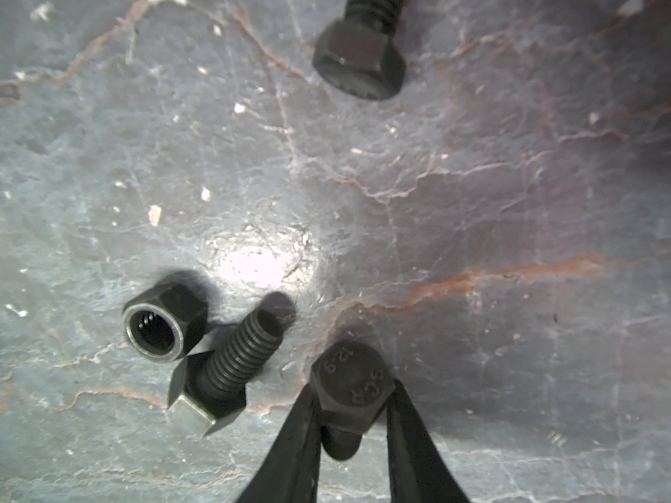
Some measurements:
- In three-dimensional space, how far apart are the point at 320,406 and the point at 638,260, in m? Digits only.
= 0.092
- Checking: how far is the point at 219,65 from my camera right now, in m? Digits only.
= 0.074
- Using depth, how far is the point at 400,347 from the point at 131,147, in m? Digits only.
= 0.099
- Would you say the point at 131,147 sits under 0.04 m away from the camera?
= no
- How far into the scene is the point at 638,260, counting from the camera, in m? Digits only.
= 0.069
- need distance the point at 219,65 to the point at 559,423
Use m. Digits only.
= 0.143
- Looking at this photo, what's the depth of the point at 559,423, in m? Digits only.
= 0.089
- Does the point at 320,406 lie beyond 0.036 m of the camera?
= yes
